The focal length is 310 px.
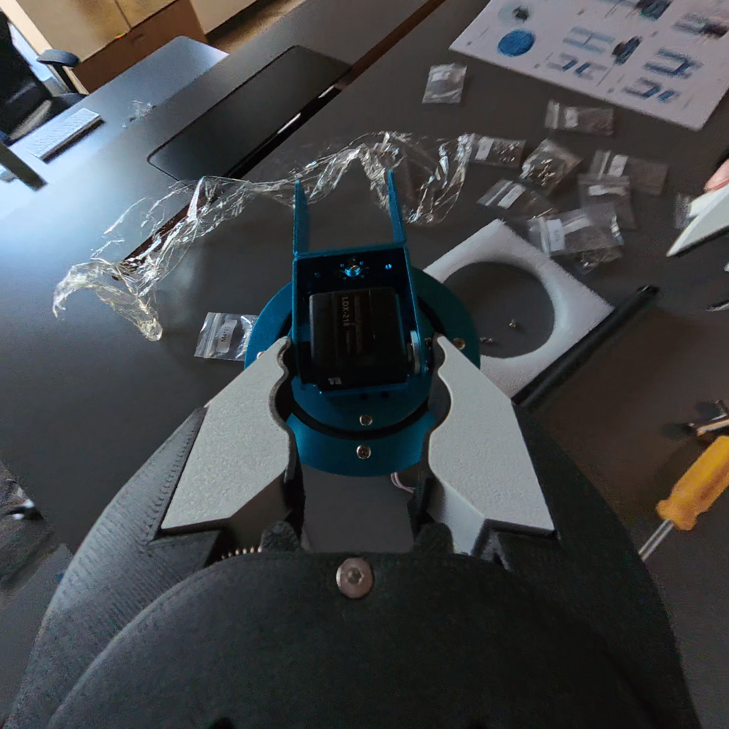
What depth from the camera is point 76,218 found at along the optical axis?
31.2cm

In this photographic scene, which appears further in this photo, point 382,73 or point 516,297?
point 382,73

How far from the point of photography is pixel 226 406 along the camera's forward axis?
0.091 meters

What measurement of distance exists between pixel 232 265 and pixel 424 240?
0.175 metres

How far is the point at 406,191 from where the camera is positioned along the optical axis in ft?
0.950

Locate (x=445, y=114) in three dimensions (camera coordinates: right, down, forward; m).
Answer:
(0.088, -0.272, 0.332)

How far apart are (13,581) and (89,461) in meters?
1.768

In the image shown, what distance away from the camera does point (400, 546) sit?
19.1 centimetres

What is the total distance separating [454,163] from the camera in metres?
0.298

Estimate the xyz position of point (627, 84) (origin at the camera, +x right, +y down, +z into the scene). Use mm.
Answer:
(282, -299, 327)

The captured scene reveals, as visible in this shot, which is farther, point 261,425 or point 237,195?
point 237,195

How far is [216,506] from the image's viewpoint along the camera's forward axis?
0.213 ft

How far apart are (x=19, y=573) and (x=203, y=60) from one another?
90.00 inches

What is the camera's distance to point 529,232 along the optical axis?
266mm

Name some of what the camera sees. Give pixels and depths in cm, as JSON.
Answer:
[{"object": "blue U-bracket", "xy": [351, 256], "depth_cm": 15.2}, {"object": "black servo", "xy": [355, 335], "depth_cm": 13.3}, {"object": "printed sheet", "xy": [591, 59], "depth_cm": 34.4}]

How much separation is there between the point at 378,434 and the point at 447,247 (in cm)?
19.6

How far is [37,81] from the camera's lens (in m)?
1.623

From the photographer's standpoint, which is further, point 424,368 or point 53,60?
point 53,60
